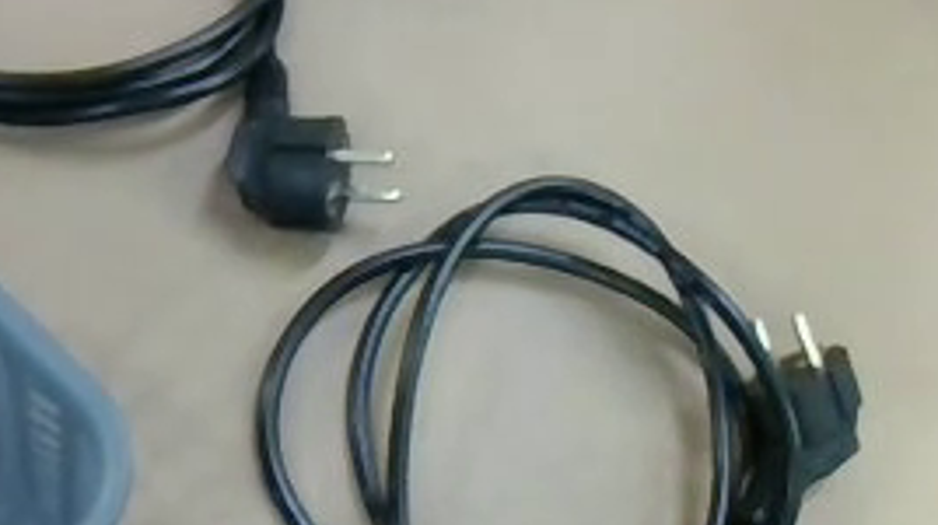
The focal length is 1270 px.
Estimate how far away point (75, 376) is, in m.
0.250
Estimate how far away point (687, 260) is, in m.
0.402
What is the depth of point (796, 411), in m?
0.389
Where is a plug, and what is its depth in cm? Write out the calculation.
Location: (292, 162)
Edge pixels: (259, 215), (338, 121)
Size in pixels = √((338 − 259)² + (215 − 121)²) = 123 px
True size ≈ 3.9 cm
Depth = focal length × true size ÷ size in pixels = 1270 × 3.9 ÷ 123 = 40.3 cm
